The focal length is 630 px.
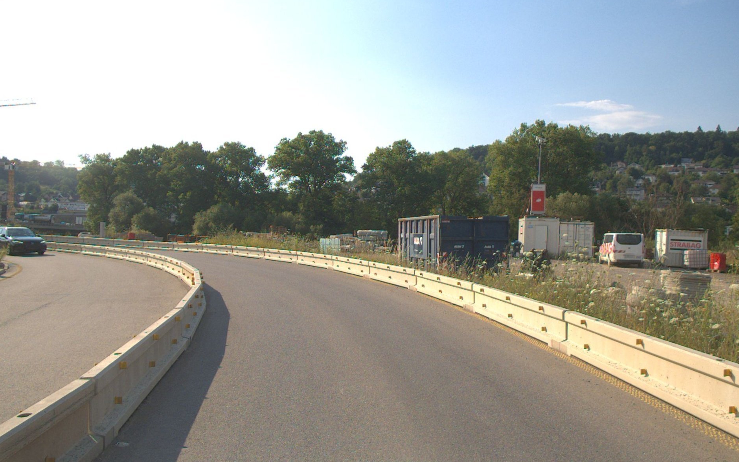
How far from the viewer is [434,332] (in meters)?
9.61

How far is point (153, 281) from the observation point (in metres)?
19.1

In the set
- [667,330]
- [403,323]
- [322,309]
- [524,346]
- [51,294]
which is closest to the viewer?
[667,330]

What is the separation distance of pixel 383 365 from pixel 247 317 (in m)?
4.49

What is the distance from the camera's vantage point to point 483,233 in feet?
72.0

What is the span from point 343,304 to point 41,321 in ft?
18.3

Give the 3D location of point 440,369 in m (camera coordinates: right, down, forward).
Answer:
(0.78, 1.45, 6.96)

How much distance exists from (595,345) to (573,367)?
463 millimetres

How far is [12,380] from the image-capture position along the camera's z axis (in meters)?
6.68

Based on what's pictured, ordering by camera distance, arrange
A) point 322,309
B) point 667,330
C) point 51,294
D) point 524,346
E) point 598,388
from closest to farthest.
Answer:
point 598,388 → point 667,330 → point 524,346 → point 322,309 → point 51,294

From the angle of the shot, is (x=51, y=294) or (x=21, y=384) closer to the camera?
(x=21, y=384)

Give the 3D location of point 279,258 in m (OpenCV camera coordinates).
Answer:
(-4.11, 1.21, 29.07)

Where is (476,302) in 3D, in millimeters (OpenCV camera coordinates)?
(2043, 1307, 12136)

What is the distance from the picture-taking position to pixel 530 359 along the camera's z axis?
756 centimetres

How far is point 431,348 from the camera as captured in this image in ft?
27.0

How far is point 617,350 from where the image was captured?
684 centimetres

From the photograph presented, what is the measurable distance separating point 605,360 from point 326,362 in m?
3.14

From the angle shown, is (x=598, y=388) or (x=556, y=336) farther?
(x=556, y=336)

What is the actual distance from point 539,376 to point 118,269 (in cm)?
2179

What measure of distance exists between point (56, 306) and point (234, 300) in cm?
371

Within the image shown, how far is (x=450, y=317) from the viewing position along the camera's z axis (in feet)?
36.3

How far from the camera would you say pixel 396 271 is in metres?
17.6

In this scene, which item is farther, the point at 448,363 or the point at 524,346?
the point at 524,346
